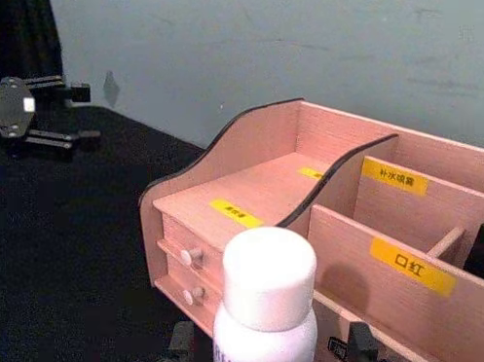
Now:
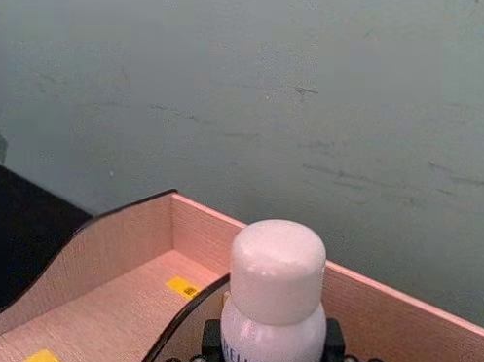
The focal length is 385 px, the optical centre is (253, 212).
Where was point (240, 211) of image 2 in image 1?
hidden
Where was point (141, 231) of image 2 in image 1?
[277, 129]
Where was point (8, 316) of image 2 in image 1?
[190, 176]
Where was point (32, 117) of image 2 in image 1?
[148, 60]
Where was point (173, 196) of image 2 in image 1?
[301, 102]
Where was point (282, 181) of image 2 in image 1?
[391, 97]
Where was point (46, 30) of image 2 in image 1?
out of view
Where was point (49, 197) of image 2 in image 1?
[157, 132]
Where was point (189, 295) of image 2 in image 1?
[318, 178]
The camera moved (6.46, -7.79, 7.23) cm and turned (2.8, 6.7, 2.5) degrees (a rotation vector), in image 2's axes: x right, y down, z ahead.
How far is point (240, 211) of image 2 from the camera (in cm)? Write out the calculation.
Match in image 1: hidden, so can't triangulate
Estimated depth: about 39.0 cm
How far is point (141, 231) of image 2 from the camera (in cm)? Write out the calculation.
Match in image 1: (277, 129)
Lens distortion: small
Corrected for the turn = (277, 129) rotated by (-2.8, -6.7, -2.5) degrees = (229, 149)
Parallax in x = 229 - 141 = 88 px
Pixels from centre = 229 - 253 = -24 px
Depth = (focal length * move right - pixels from centre * move ahead) / parallax = (385 * 6.46 - (-24) * 7.23) / 88 = (2487.1 - (-173.52)) / 88 = 2660.62 / 88 = 30.2 cm
